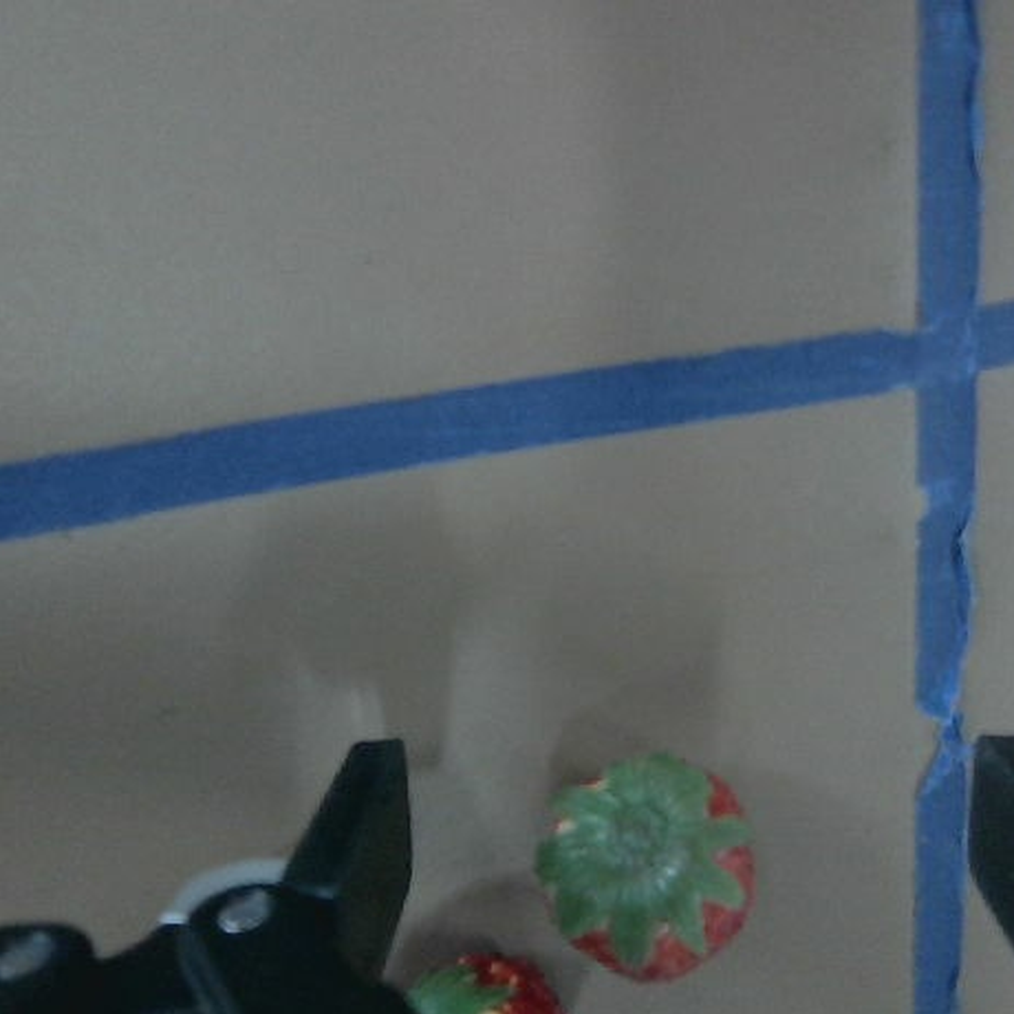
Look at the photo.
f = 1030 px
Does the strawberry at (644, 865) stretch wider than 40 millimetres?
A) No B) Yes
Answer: A
